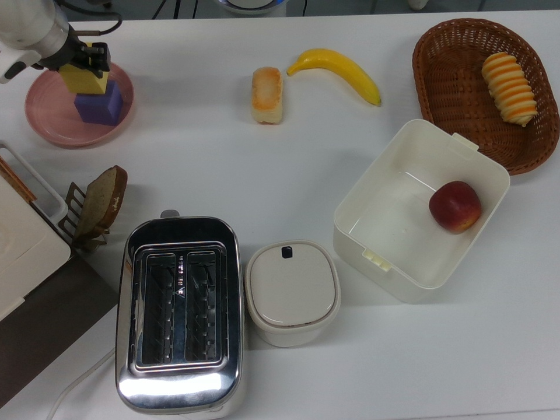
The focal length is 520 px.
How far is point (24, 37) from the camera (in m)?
0.644
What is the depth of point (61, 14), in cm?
68.9
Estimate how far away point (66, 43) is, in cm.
72.5
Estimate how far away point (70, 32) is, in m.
0.741
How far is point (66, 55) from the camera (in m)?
0.744
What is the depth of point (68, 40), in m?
0.731
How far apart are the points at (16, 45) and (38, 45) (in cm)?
2.6
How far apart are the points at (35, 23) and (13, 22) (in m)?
0.038
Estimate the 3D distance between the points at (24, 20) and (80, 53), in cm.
17.0
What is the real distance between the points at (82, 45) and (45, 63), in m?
0.068
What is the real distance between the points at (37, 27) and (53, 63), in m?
0.104
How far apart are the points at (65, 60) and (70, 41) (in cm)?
3.1
